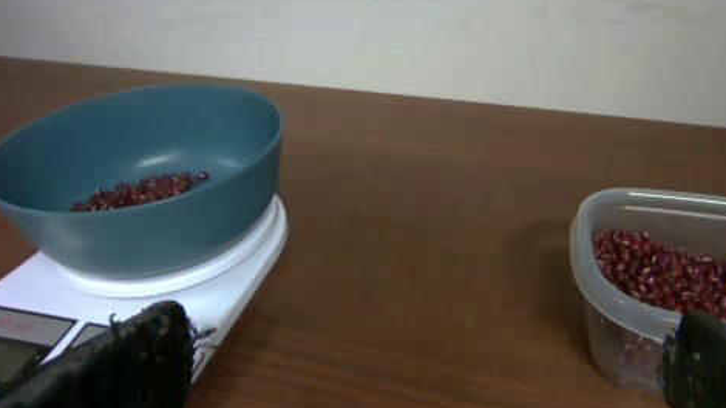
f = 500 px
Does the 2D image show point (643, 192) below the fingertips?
No.

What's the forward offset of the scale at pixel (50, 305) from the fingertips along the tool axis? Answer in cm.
15.8 centimetres.

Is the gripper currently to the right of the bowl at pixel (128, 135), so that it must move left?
Yes.

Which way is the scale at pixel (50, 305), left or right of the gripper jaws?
Left.

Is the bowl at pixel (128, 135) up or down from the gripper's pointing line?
Down.

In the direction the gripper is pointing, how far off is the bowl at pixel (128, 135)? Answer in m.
0.273 metres.

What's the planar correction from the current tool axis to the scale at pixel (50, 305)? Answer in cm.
23.3 centimetres to the left; 13.9 centimetres down.

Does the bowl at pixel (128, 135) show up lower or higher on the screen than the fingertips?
Higher.

